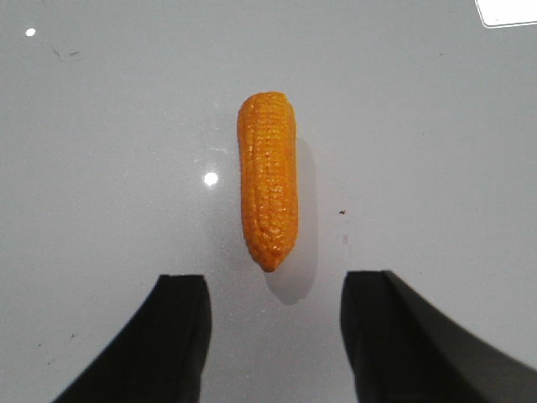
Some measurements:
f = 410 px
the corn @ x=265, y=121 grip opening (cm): 4
